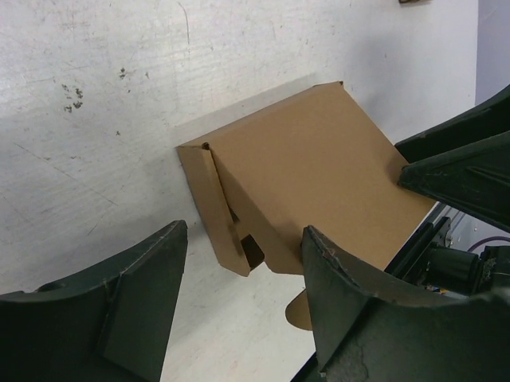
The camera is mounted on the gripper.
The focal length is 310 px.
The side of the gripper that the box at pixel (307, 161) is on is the right.
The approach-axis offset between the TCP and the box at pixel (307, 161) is 4.5cm.
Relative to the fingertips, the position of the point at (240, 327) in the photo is lower.
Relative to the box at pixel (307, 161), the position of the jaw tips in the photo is lower.
